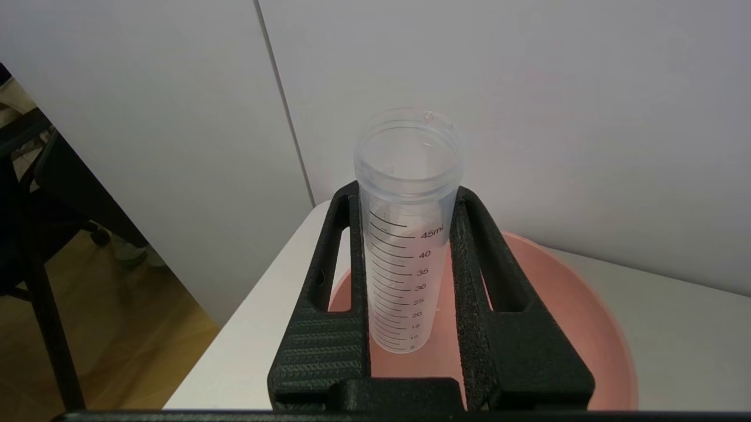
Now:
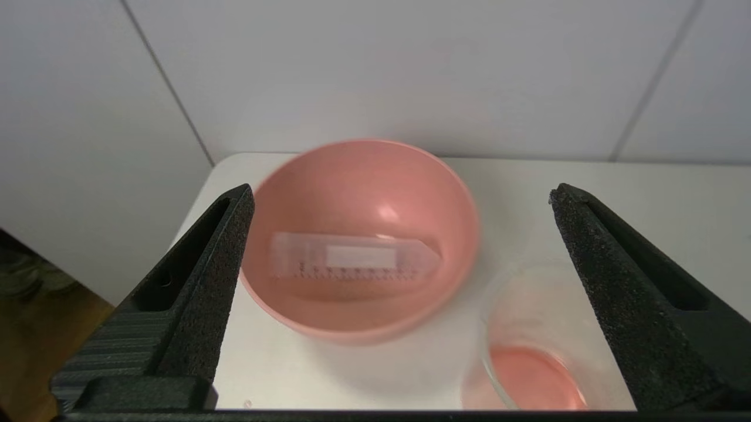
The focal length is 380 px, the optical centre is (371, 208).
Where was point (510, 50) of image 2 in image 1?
[703, 149]
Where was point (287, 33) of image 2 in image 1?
[421, 91]
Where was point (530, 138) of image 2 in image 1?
[699, 254]
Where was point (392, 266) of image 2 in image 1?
hidden
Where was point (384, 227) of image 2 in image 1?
hidden
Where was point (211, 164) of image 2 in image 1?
[312, 203]
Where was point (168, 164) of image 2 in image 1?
[270, 192]
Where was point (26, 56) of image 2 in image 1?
[172, 78]
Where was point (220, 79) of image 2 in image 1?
[339, 124]
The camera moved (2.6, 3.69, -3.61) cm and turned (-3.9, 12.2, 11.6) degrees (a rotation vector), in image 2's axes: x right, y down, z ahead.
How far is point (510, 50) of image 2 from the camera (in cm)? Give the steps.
Match in image 1: (703, 149)
Lens distortion: small
With the camera's turn undone = (703, 149) rotated by (3.9, -12.2, -11.6) degrees = (568, 82)
Parallax in x = 568 - 510 = 58 px
Pixels from centre = 568 - 371 = 197 px
Depth = (focal length * move right - pixels from centre * move ahead) / parallax = (380 * 2.6 - 197 * (-3.61)) / 58 = (988 - (-711.17)) / 58 = 1699.17 / 58 = 29.3 cm
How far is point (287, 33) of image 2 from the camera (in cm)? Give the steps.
Match in image 1: (421, 91)
Lens distortion: small
With the camera's turn undone = (421, 91) rotated by (3.9, -12.2, -11.6) degrees = (313, 62)
Parallax in y = 62 - 33 = 29 px
Pixels from centre = 62 - 208 = -146 px
Depth = (focal length * move down - pixels from centre * move ahead) / parallax = (380 * 3.69 - (-146) * (-3.61)) / 29 = (1402.2 - 527.06) / 29 = 875.14 / 29 = 30.2 cm
